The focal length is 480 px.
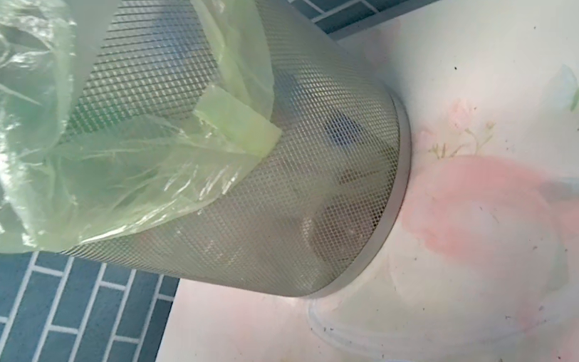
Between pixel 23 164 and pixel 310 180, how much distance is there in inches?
7.25

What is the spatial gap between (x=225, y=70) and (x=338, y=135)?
0.11 metres

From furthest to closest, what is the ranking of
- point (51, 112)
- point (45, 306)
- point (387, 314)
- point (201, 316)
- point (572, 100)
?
point (45, 306) → point (201, 316) → point (387, 314) → point (572, 100) → point (51, 112)

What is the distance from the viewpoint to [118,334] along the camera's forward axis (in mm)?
710

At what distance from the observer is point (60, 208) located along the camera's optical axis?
0.23 meters

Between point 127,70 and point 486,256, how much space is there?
0.24 m

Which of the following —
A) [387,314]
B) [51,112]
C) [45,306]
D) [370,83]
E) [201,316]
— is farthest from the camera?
[45,306]

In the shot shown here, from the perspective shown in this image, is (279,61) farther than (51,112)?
Yes

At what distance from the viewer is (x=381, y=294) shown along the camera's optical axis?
14.96 inches

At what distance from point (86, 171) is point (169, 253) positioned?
0.12m

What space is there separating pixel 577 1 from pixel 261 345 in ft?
1.30

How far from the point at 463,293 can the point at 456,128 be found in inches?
4.89

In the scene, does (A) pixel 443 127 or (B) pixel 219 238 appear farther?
(A) pixel 443 127

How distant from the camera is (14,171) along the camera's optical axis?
212 mm

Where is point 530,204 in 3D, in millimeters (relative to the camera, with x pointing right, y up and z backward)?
(159, -14, -299)

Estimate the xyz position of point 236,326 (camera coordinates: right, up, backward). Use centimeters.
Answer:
(-5.3, -15.0, -54.1)

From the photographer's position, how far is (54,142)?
205 millimetres

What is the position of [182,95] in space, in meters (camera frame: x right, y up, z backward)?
(-0.054, 0.042, -0.263)

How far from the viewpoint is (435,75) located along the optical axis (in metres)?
0.41

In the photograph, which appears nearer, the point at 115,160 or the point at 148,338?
the point at 115,160

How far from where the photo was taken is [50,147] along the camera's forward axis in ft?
0.68

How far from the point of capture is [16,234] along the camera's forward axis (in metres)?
0.24

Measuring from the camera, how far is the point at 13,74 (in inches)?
8.06
